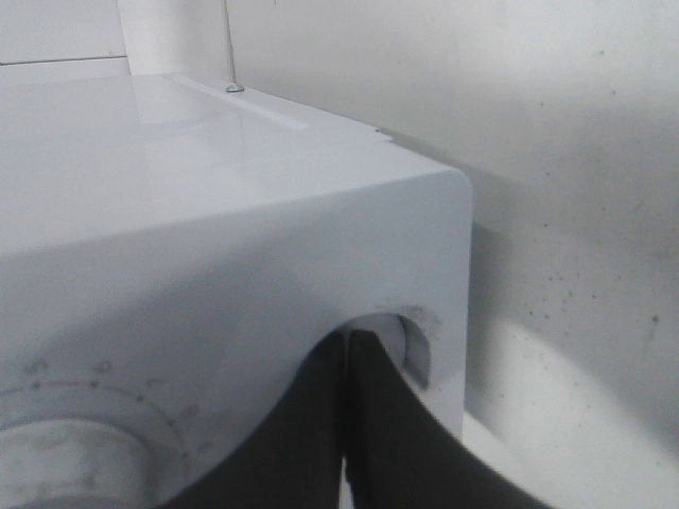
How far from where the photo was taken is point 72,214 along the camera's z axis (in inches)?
3.54

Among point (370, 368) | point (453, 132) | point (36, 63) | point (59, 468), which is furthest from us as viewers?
point (36, 63)

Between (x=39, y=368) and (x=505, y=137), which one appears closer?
(x=39, y=368)

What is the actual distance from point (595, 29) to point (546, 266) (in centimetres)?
5.1

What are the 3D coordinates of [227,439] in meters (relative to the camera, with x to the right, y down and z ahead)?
(-0.022, 0.040, 0.103)

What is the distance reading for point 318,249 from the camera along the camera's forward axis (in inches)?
3.95

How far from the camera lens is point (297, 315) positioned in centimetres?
10.2

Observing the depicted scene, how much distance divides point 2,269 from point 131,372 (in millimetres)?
26

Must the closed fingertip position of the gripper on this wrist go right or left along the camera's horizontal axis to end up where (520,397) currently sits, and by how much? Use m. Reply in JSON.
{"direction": "right", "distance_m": 0.047}

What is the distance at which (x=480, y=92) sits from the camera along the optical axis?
13.1cm

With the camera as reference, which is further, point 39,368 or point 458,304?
point 458,304

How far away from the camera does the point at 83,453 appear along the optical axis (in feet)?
0.266

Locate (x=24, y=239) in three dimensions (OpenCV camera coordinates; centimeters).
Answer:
(-4.8, 0.1, 8.1)

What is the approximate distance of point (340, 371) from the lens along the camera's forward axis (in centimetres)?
10.1

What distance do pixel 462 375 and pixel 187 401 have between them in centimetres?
6.6

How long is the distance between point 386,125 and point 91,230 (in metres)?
0.111

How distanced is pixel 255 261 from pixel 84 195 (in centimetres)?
3.4

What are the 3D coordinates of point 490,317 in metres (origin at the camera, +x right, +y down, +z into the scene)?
(0.041, 0.022, 0.144)

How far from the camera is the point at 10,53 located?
2.407 ft

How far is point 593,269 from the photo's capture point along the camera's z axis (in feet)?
0.360

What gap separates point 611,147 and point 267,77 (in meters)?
0.206

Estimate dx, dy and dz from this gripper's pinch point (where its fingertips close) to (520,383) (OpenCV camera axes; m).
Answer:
(0.047, 0.007, 0.018)

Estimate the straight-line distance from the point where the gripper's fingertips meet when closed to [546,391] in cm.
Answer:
5.1

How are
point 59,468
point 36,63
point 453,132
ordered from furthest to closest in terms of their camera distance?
point 36,63, point 453,132, point 59,468

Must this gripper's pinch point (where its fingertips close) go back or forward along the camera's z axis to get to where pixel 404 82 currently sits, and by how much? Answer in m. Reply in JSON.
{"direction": "forward", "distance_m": 0.040}

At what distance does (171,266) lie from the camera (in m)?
0.089

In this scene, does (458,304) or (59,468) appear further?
(458,304)
